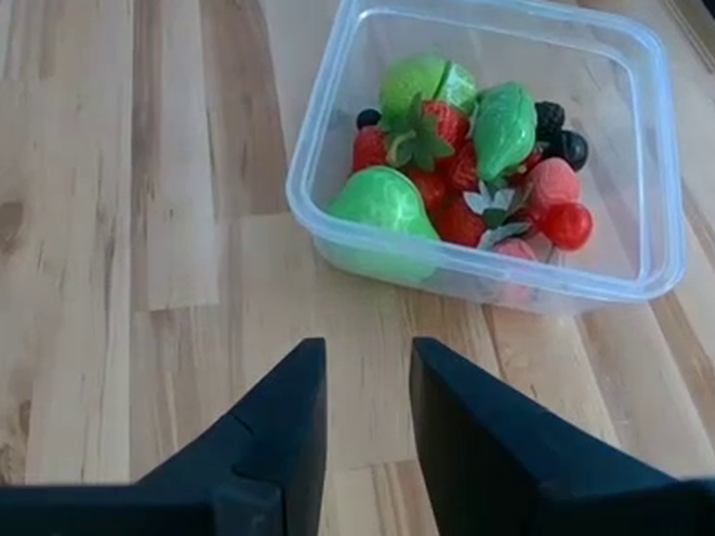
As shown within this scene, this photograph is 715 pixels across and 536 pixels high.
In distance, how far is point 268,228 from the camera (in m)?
0.309

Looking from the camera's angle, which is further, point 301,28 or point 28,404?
point 301,28

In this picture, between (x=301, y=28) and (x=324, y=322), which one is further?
(x=301, y=28)

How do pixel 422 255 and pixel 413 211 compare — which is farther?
pixel 413 211

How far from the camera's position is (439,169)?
1.018 feet

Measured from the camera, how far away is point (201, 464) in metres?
0.061

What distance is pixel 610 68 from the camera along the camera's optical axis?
1.155ft

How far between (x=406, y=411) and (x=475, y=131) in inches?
5.60

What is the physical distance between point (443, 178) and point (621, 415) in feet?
0.467

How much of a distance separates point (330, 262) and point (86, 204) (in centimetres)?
13.2

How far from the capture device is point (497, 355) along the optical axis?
0.964 ft

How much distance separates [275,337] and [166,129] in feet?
0.457

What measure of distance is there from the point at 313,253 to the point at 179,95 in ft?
0.426

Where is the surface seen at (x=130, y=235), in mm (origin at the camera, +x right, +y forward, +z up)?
(-117, 296, 17)

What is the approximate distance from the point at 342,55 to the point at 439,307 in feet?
0.444

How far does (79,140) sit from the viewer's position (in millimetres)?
318

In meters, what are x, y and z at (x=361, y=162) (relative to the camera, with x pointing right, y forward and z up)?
(0.001, 0.319, 0.056)

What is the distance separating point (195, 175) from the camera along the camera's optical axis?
1.042 ft

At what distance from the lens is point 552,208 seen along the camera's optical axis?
0.317 metres

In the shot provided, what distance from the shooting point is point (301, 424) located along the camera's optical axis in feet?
0.234

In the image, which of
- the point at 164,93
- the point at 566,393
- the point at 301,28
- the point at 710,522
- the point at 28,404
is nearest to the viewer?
the point at 710,522

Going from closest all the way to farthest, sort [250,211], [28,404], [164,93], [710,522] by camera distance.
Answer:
[710,522] → [28,404] → [250,211] → [164,93]

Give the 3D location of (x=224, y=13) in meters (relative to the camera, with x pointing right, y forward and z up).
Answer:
(-0.086, 0.376, 0.165)
